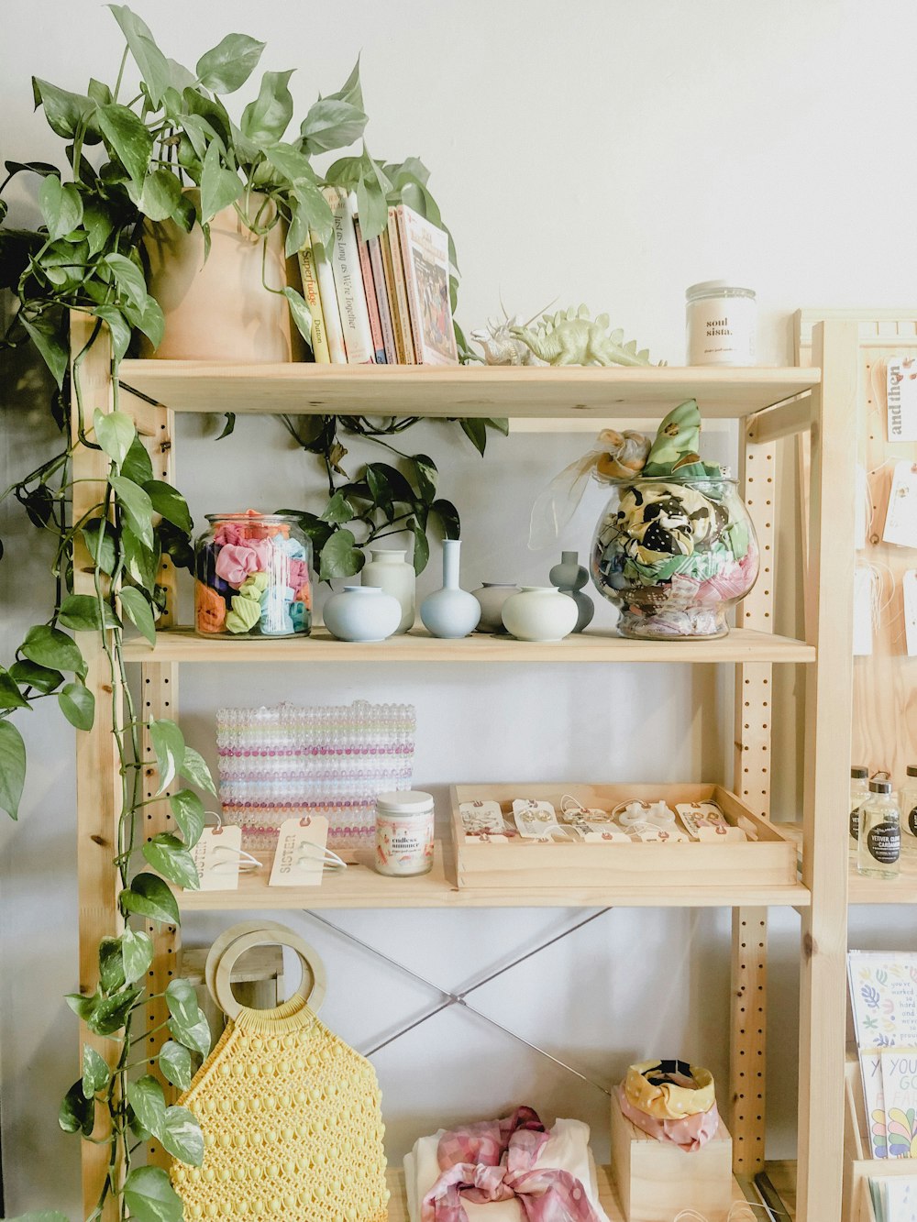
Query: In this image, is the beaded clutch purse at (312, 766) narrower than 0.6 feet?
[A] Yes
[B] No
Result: [B] No
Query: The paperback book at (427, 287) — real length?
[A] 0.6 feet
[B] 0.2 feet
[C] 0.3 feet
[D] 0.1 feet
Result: [A] 0.6 feet
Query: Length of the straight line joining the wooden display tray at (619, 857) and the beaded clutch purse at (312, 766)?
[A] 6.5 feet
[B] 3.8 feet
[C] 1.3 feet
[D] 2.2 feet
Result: [C] 1.3 feet
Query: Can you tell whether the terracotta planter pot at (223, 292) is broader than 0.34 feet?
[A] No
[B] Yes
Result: [B] Yes
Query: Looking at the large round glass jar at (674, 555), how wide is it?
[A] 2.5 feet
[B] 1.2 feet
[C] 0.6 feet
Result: [C] 0.6 feet
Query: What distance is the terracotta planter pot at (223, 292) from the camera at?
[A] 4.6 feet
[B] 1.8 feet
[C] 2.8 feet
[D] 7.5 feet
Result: [A] 4.6 feet
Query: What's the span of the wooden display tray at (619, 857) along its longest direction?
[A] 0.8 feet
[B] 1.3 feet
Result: [B] 1.3 feet
